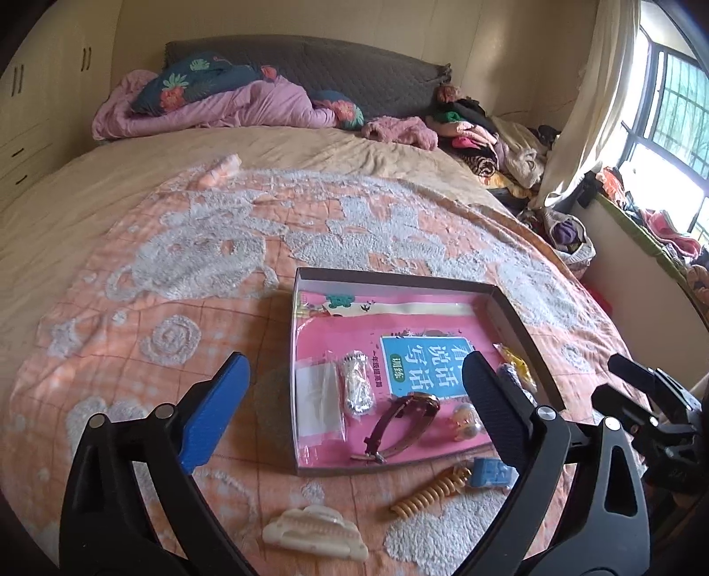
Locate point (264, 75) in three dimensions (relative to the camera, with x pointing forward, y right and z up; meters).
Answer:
(1.241, -0.542, 1.259)

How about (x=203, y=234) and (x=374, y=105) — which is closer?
(x=203, y=234)

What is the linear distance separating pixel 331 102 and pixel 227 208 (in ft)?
3.66

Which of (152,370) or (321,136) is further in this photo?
(321,136)

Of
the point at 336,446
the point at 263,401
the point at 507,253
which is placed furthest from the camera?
the point at 507,253

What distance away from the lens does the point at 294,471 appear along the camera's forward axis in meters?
0.18

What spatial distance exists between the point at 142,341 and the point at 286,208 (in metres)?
0.36

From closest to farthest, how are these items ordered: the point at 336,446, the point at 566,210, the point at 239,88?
the point at 336,446 < the point at 239,88 < the point at 566,210

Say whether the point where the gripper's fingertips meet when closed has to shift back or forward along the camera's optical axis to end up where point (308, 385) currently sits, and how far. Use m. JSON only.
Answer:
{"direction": "forward", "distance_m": 0.106}

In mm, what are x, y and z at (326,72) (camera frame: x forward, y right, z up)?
(1466, -187, 1444)

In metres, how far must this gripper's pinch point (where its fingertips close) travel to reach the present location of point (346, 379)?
0.12

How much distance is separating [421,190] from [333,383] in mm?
642

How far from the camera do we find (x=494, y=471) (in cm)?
18.5

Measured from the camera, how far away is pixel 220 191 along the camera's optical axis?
51.4 cm

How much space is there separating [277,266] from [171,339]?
6.93 inches

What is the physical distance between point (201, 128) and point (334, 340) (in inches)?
52.70

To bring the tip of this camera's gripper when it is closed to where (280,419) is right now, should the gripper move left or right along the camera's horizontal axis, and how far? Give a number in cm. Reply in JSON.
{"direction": "left", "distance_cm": 6.6}

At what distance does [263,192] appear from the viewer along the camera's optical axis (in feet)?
1.78

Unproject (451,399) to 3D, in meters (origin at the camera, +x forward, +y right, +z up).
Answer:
(0.263, 0.105, -0.127)

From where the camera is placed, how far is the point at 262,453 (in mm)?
188

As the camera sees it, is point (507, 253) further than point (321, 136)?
No

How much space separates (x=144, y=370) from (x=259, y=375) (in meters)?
0.13

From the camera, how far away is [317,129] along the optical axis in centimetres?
124.7

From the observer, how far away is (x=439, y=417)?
24.6 cm

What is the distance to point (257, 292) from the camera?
1.058 ft

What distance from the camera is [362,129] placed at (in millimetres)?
1347

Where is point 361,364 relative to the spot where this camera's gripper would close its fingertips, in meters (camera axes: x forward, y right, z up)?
(0.123, 0.007, -0.044)
